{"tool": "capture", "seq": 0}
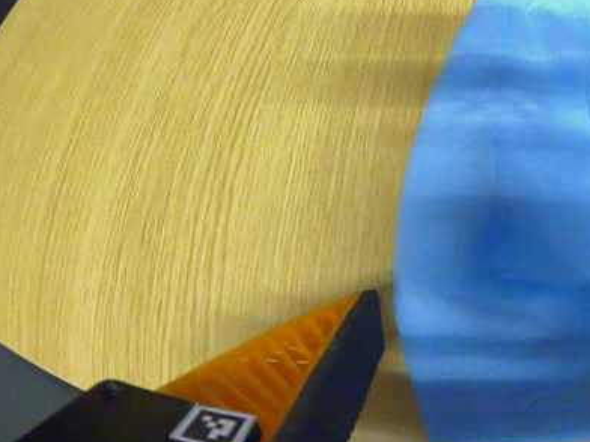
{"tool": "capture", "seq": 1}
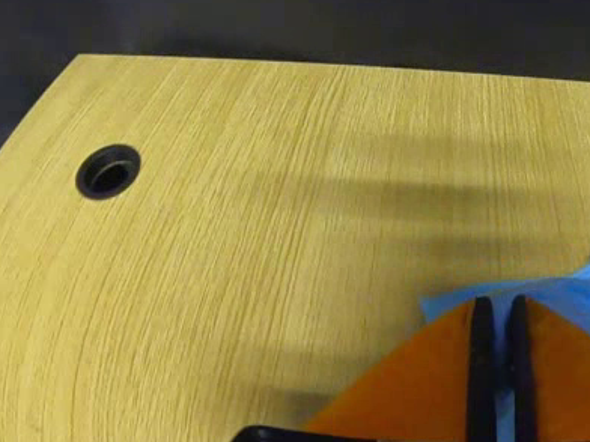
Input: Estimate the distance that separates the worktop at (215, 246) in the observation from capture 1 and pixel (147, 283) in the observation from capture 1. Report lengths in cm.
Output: 5.4 cm
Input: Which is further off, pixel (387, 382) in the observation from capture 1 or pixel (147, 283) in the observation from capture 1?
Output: pixel (147, 283) in the observation from capture 1
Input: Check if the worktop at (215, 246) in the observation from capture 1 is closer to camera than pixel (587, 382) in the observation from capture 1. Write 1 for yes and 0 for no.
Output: 0
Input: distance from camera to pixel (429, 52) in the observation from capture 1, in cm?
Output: 33.7 cm
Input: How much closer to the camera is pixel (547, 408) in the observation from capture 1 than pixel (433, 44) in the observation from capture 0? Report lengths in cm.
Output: 12.7 cm
